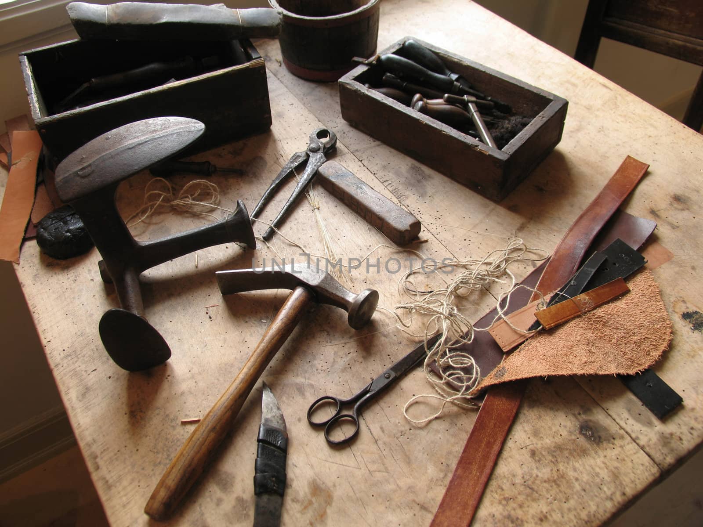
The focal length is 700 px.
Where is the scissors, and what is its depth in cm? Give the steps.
Pixel: (366, 394)
Edge pixels: (320, 427), (441, 335)
Size in the image = √((441 − 320)² + (427 − 335)²) = 152 px
Actual size ≈ 13.7 cm
Depth = focal length × actual size / size in the image = 700 × 13.7 / 152 = 63.1 cm
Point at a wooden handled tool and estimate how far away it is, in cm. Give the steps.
Pixel: (254, 367)
Edge pixels: (148, 514), (321, 272)
Size in the image = √((321 − 148)² + (514 − 272)²) = 297 px
Actual size ≈ 27.3 cm
Depth = focal length × actual size / size in the image = 700 × 27.3 / 297 = 64.3 cm
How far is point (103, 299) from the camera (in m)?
0.72
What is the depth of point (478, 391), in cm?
63.3
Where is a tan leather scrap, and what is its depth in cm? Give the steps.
Pixel: (597, 339)
Edge pixels: (479, 386), (667, 312)
Size in the image = √((667 − 479)² + (386 − 312)²) = 202 px
Actual size ≈ 18.5 cm
Depth = focal length × actual size / size in the image = 700 × 18.5 / 202 = 64.1 cm
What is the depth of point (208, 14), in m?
0.83
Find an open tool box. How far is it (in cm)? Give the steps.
Pixel: (144, 89)
Edge pixels: (28, 89), (266, 87)
Size in the image = √((266 − 28)² + (89 − 87)²) = 238 px
Actual size ≈ 29.0 cm
Depth = focal length × actual size / size in the image = 700 × 29.0 / 238 = 85.3 cm
